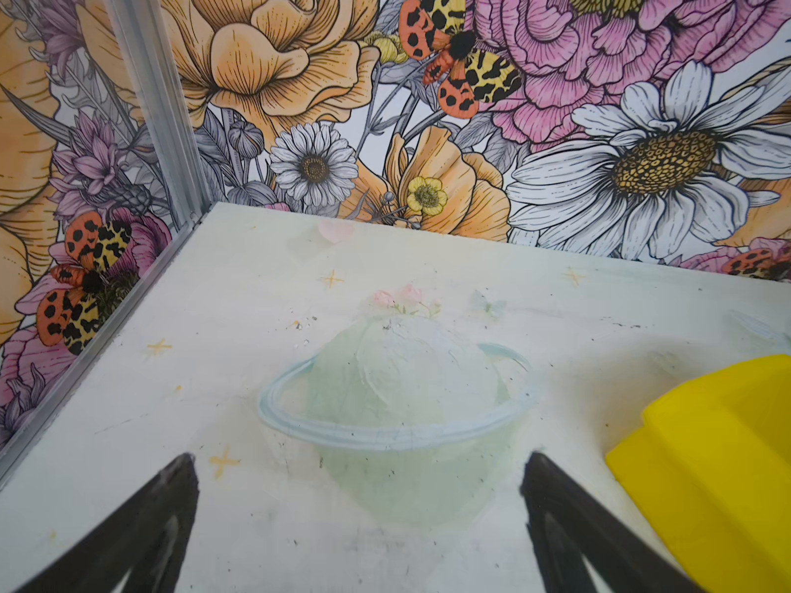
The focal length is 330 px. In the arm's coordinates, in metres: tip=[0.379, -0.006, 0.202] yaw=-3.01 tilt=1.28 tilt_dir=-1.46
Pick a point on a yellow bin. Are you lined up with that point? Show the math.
Yellow bin: pixel (731, 470)
Where the gripper would land, going straight down: (341, 586)
Offset right in the image: about 0.252 m
Offset up in the image: about 0.045 m
Image right, in the arm's axes = (cos(yaw), sin(yaw)) = (cos(-3.01), sin(-3.01)) = (-0.991, -0.131)
Image up, in the arm's axes = (-sin(yaw), cos(yaw)) = (0.131, -0.991)
Move = offset right * image right + offset up * image up = 0.252 * (-0.991, -0.131) + 0.045 * (0.131, -0.991) = (-0.244, -0.078) m
Goal = tip + move = (0.379, -0.006) + (-0.244, -0.078) = (0.135, -0.084) m
Distance to move = sqrt((-0.244)^2 + (-0.078)^2) = 0.256 m
Lined up (within 0.02 m)? 0.256 >= 0.02, so no
